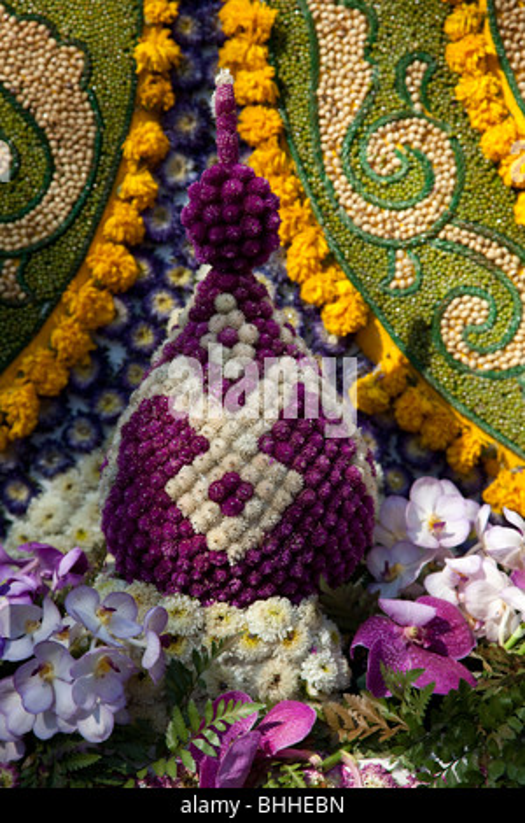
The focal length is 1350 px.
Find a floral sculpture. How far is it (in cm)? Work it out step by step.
Position in the image: (238, 429)
Endpoints: (223, 72), (259, 655)
Size in the image = sqrt((259 - 223)**2 + (655 - 72)**2) = 584 px
Real size ~ 37.6 cm
Distance = focal length * real size / size in the image = 1350 * 37.6 / 584 = 86.9 cm
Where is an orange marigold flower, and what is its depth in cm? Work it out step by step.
Position in the image: (345, 310)
Endpoints: (338, 335), (349, 281)
Size in the image = sqrt((349 - 338)**2 + (335 - 281)**2) = 55 px
Real size ~ 4.2 cm
Distance = focal length * real size / size in the image = 1350 * 4.2 / 55 = 103.1 cm
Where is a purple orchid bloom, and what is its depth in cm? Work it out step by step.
Position in the image: (417, 643)
Endpoints: (352, 641), (473, 647)
Size in the image = sqrt((473 - 352)**2 + (647 - 641)**2) = 121 px
Real size ~ 7.8 cm
Distance = focal length * real size / size in the image = 1350 * 7.8 / 121 = 87.0 cm
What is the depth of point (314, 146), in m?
1.036
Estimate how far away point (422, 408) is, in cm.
103.9
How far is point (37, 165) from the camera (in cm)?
102.0
